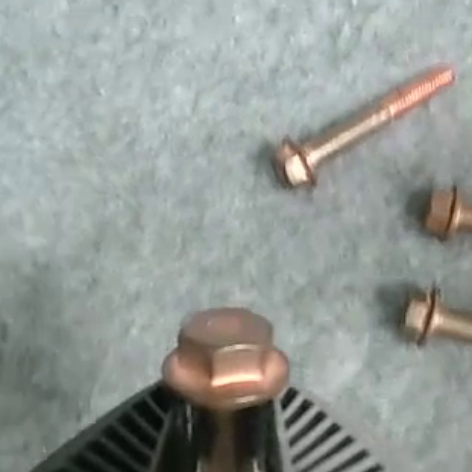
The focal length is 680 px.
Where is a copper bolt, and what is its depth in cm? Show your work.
Location: (296, 160)
Endpoints: (276, 172), (427, 101)
Span in pixels = √((427 − 276)² + (172 − 101)²) = 167 px
Physical span ≈ 6.5 cm
Distance = focal length × physical span ÷ span in pixels = 680 × 6.5 ÷ 167 = 26.5 cm
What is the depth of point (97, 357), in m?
0.243
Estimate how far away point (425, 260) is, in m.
0.242
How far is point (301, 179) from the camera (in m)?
0.245
